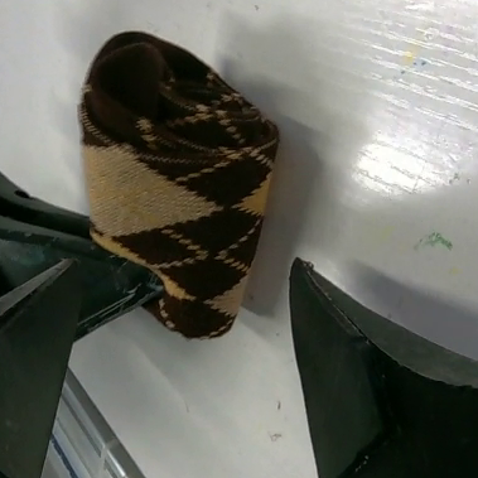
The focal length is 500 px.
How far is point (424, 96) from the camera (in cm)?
13.1
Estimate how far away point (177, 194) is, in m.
0.14
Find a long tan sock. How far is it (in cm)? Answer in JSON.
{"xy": [180, 153], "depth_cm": 14.1}
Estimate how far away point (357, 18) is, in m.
0.14
